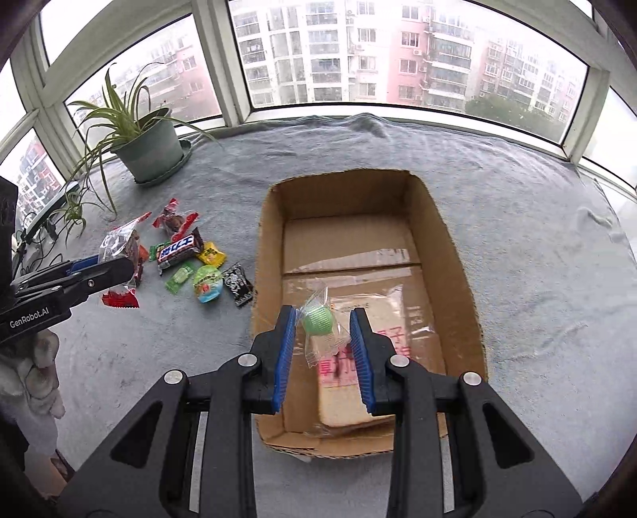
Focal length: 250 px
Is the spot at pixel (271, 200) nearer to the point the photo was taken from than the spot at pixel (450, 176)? Yes.
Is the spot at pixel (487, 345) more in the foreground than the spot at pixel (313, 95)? Yes.
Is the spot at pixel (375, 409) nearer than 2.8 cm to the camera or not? No.
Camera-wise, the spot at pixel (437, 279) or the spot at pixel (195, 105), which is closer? The spot at pixel (437, 279).
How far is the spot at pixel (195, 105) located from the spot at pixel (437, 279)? 62.3 cm.
